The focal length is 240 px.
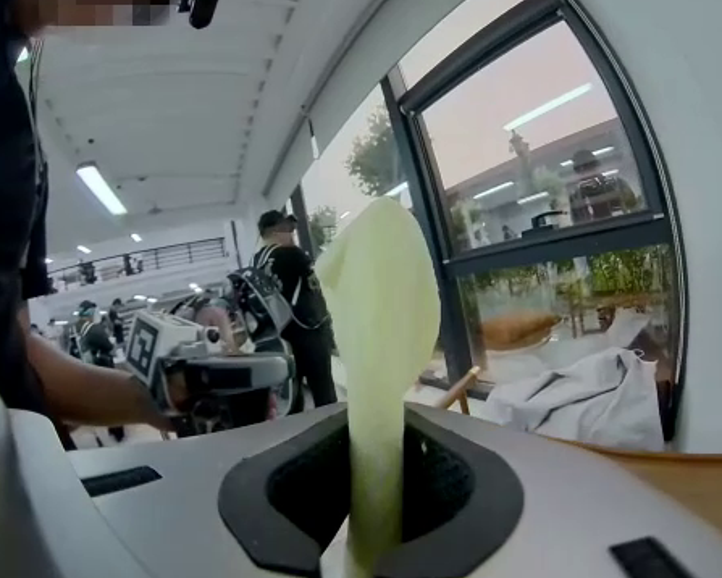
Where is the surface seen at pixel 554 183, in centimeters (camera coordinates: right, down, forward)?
(63.9, -35.2, 63.0)

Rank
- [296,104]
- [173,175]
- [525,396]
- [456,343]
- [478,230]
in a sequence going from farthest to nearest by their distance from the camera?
[173,175] > [296,104] > [456,343] > [478,230] > [525,396]

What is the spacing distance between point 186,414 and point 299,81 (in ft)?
6.98

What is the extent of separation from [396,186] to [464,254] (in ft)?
1.74

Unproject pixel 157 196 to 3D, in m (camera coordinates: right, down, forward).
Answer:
(-2.881, -1.283, 2.773)

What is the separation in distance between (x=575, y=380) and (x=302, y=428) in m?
0.92

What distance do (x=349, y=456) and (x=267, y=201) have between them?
11.872 ft

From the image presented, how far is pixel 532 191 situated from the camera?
2.313 feet

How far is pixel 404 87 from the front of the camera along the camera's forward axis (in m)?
1.02

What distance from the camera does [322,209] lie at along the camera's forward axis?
1.97 meters

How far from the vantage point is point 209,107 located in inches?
68.86

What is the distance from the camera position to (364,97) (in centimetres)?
117.0

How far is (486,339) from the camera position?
1.20 meters

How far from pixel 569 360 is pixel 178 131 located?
3.49m

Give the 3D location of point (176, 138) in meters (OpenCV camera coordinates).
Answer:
(-1.925, -1.539, 1.954)

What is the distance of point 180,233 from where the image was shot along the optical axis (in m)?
3.37

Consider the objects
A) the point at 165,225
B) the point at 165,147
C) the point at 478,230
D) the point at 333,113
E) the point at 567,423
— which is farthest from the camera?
the point at 165,225

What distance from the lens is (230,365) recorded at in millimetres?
202

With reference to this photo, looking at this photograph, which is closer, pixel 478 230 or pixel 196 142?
pixel 478 230

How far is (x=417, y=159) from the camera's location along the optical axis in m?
1.04

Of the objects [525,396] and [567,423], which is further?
[525,396]

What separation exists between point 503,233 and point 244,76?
2.30 m

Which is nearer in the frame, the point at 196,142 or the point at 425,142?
the point at 425,142
